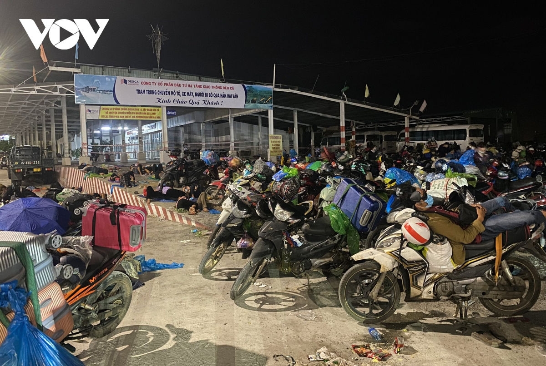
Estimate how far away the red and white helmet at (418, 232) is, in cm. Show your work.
Edge pixels: (401, 231), (431, 231)
True span ~ 26.8 cm
Apparent span = 431 - 401 = 30 px
Focal length ~ 380 px
Depth = focal length * true span / apparent span = 380 * 26.8 / 30 = 339.5 cm
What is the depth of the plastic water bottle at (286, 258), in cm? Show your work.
Edge pixels: (285, 244), (285, 273)
True span ~ 33.4 cm
Apparent span = 273 - 244 = 29 px
Depth = focal length * true span / apparent span = 380 * 33.4 / 29 = 437.7 cm
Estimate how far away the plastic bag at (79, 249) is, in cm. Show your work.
Edge pixels: (60, 248), (92, 248)
True span ~ 26.0 cm
Apparent span = 92 - 60 = 32 px
Depth = focal length * true span / apparent span = 380 * 26.0 / 32 = 308.8 cm
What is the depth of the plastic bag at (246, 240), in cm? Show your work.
Edge pixels: (236, 243), (254, 243)
True span ~ 23.6 cm
Apparent span = 254 - 236 = 18 px
Depth = focal length * true span / apparent span = 380 * 23.6 / 18 = 498.2 cm
